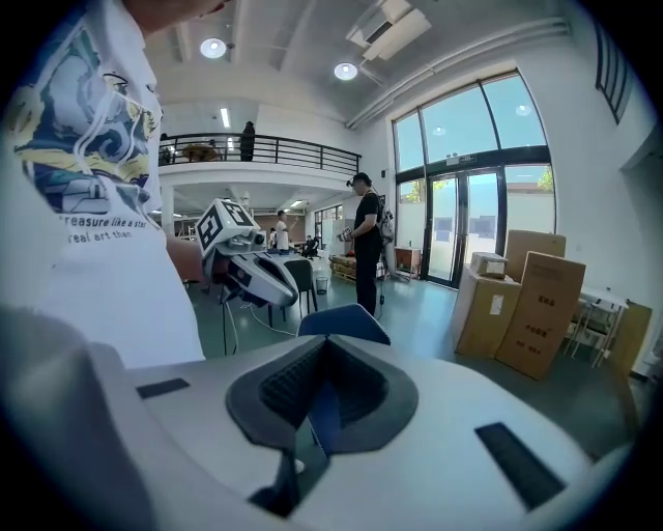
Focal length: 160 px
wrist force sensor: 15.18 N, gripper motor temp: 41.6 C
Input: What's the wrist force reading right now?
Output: 15.18 N
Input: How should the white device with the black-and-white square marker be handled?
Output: Hold it by its body, keep the marker uncovered and don't tug on the cables.
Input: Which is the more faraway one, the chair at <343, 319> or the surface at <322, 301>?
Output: surface at <322, 301>
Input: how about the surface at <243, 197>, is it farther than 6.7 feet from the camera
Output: yes
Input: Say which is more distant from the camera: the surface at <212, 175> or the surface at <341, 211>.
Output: surface at <341, 211>
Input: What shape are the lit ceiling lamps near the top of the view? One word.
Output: Round
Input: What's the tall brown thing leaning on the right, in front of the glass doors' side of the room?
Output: It's a large cardboard box.
